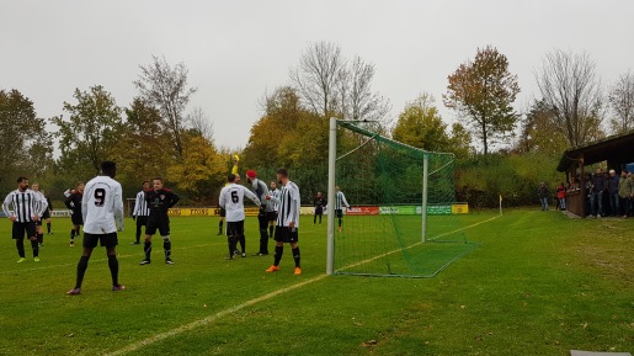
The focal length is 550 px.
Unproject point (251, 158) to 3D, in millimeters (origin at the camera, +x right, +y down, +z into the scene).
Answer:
(-7084, -2143, 60222)

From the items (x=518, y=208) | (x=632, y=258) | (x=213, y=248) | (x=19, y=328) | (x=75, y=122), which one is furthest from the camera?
(x=75, y=122)

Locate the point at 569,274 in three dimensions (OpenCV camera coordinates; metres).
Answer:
(4.27, 1.63, 9.27)

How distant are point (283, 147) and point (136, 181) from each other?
53.3 ft

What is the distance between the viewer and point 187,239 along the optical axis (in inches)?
781

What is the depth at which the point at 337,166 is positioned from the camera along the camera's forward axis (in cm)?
1228

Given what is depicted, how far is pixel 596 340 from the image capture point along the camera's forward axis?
5.34m

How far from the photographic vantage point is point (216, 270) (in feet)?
36.6

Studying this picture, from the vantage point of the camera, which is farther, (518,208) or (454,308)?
(518,208)

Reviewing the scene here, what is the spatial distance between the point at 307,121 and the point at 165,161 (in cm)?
1442

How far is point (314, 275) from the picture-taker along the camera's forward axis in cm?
1009

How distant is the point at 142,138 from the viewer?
5559cm

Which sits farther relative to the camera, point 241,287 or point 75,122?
point 75,122

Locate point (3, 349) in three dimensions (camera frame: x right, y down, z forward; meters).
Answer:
(-3.08, 1.68, 5.50)

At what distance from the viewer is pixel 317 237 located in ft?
65.8

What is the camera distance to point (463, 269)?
10424mm

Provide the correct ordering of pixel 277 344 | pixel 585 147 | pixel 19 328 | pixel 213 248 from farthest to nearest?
1. pixel 585 147
2. pixel 213 248
3. pixel 19 328
4. pixel 277 344

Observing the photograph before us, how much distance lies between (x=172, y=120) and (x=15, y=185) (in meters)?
17.1

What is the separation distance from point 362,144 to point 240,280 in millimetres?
4104

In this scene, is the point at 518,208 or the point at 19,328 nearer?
the point at 19,328

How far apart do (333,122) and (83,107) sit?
181ft

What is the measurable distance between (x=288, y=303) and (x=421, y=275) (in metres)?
3.27

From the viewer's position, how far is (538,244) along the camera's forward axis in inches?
569
